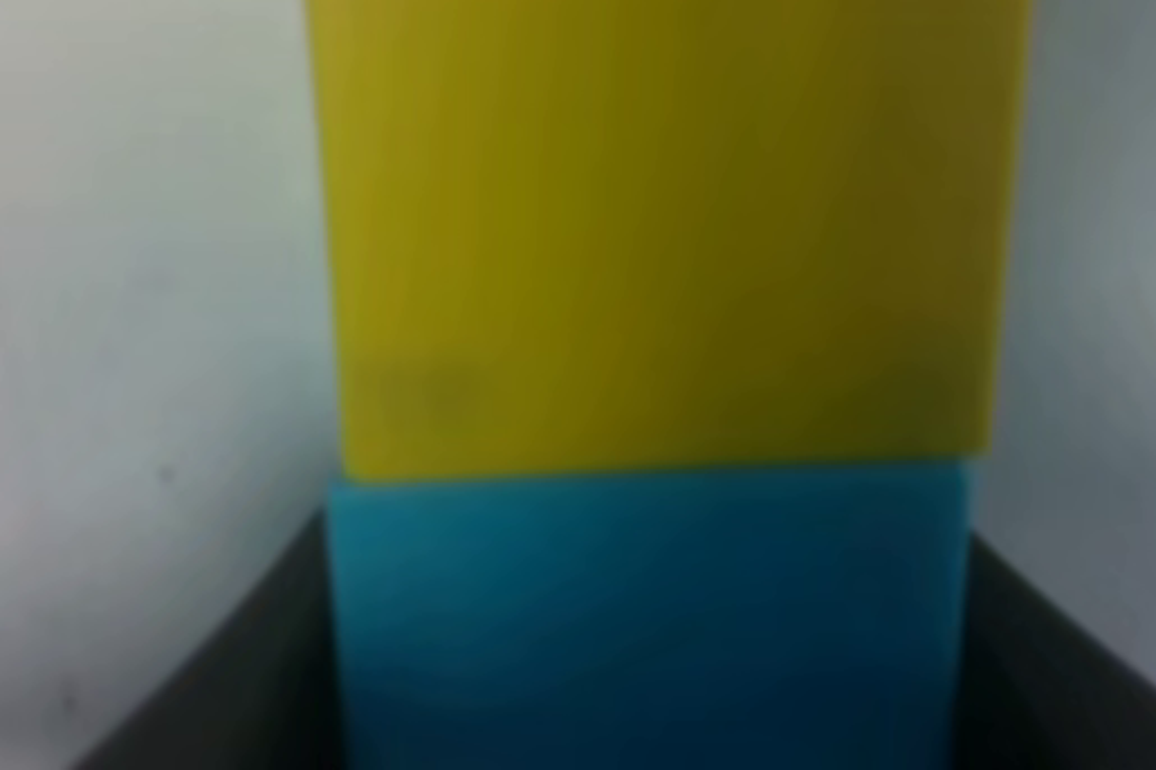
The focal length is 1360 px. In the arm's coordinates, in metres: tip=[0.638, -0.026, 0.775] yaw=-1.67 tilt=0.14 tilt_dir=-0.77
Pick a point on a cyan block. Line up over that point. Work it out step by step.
Cyan block: pixel (649, 618)
Spot straight below the gripper: (594, 573)
Error right in the picture ≈ 0.001 m
Error up in the picture ≈ 0.009 m (measured in the arm's xy plane; from this camera angle, the point appears below the landing spot)
Picture right, in the arm's axes = (cos(yaw), sin(yaw)) = (cos(-1.67), sin(-1.67)) = (-0.099, -0.995)
Picture up, in the arm's axes = (-sin(yaw), cos(yaw)) = (0.995, -0.099)
Move = error right * picture right + error up * picture up = 0.001 * (-0.099, -0.995) + 0.009 * (0.995, -0.099) = (0.009, -0.002) m
Goal = tip + move = (0.638, -0.026) + (0.009, -0.002) = (0.647, -0.028) m
Length of the move = sqrt(0.009^2 + (-0.002)^2) = 0.009 m
Already lined up (within 0.02 m)? 0.009 < 0.02, so yes
